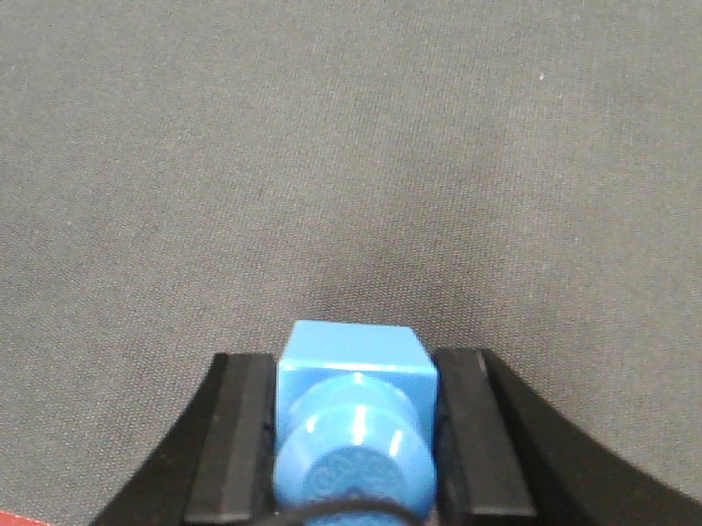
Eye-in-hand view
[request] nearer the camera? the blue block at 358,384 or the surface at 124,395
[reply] the blue block at 358,384
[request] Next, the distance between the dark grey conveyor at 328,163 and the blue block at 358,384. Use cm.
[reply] approximately 22.4 cm
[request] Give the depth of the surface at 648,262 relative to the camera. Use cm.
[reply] approximately 28.7 cm
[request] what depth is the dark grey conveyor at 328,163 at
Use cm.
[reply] approximately 30.7 cm
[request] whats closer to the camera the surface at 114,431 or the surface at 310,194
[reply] the surface at 114,431
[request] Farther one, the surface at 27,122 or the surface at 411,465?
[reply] the surface at 27,122
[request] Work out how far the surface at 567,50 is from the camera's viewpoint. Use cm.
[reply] approximately 33.5 cm
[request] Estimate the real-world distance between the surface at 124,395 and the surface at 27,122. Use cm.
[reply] approximately 17.1 cm
